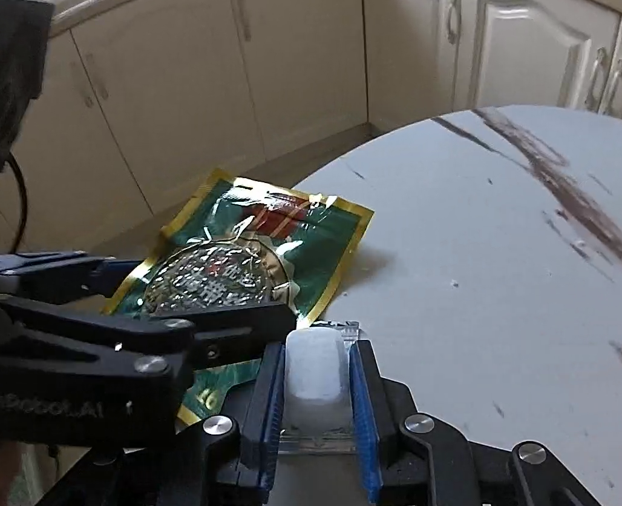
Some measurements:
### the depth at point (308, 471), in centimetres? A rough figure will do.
10cm.

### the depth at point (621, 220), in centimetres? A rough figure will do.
15cm.

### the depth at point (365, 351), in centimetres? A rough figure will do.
11cm.

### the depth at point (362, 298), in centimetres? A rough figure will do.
14cm.

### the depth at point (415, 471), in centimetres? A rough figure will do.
7cm.

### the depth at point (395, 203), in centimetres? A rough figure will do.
17cm.

